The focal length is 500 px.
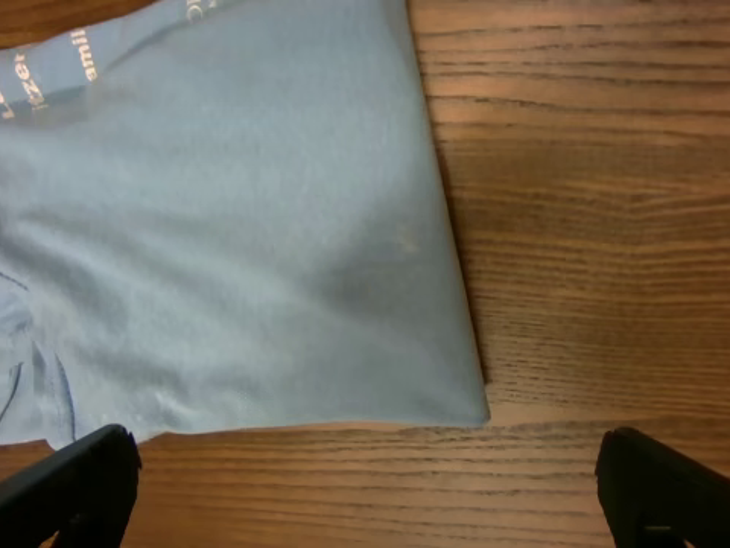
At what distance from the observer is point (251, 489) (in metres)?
0.26

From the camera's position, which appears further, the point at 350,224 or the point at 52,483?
the point at 350,224

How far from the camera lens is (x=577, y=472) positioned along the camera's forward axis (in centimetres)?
21.6

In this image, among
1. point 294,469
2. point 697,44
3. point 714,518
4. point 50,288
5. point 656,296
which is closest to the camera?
point 714,518

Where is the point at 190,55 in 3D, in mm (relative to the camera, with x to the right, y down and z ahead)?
(-65, -82, 185)

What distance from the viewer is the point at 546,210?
0.19 metres

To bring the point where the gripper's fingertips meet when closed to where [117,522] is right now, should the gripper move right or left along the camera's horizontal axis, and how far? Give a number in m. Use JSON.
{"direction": "left", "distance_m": 0.045}

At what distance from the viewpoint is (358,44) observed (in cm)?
18.0

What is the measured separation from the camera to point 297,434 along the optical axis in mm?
245

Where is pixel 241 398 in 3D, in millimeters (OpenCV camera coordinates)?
(-56, 56, 223)

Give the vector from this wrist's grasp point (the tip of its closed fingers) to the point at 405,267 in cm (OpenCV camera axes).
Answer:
(1.6, -3.7, 10.2)

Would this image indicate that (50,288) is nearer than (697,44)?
No

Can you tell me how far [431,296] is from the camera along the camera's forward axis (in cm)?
19.9

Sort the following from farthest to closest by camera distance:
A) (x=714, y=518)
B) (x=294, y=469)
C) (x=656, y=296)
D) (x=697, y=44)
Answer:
(x=294, y=469) > (x=656, y=296) > (x=697, y=44) > (x=714, y=518)

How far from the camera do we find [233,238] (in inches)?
7.85

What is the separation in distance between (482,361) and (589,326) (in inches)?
1.78

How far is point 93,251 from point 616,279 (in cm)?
21.7

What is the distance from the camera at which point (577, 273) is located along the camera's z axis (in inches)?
7.60

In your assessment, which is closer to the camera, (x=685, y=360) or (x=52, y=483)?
(x=52, y=483)

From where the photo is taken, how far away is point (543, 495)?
0.22 meters

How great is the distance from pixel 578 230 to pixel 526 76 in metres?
0.06

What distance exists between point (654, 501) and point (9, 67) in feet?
0.91

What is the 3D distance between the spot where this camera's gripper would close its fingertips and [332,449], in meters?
0.16

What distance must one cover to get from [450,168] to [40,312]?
0.634 feet

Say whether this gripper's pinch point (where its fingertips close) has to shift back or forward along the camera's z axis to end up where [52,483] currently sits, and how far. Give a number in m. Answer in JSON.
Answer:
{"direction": "back", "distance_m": 0.024}

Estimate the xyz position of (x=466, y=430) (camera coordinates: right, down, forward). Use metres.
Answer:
(0.046, 0.070, 0.222)

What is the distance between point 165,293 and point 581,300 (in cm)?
17.3
